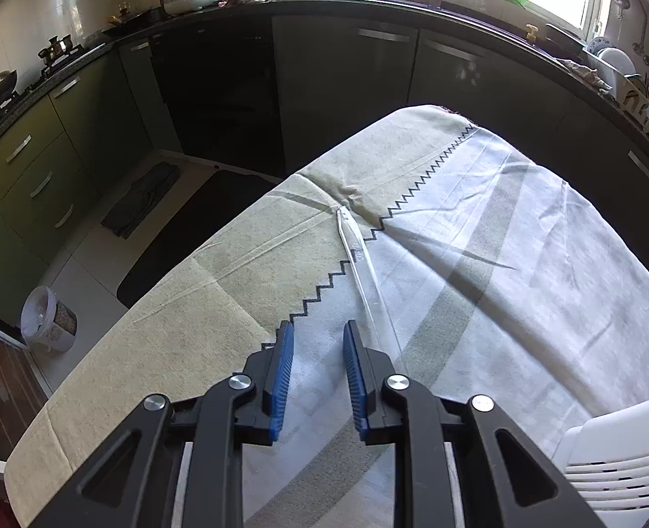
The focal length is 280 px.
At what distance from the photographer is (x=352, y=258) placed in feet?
0.493

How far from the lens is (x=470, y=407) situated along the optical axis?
6.5cm

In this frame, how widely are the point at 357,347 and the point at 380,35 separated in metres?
0.689

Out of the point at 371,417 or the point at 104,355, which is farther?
the point at 104,355

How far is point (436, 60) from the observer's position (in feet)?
1.576

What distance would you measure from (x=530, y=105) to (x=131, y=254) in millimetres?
1474

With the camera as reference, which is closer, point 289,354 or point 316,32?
point 289,354

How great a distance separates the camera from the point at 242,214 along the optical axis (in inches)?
6.59

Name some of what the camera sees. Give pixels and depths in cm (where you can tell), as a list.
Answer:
- clear plastic utensil (358, 255)
- bin (48, 319)
- white chair (623, 450)
- cloth-covered table (523, 260): 15.2 cm

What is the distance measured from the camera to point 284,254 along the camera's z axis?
0.151 meters

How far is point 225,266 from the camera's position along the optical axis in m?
0.147

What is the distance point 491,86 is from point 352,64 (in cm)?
35.5

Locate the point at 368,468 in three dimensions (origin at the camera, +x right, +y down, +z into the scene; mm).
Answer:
(20, 88, 96)

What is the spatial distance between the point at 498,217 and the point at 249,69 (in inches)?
33.64

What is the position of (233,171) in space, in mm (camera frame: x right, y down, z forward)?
(-428, -437, 1215)

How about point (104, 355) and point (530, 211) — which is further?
point (530, 211)

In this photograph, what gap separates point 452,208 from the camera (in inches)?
6.79

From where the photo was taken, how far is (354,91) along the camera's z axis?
65.2 cm
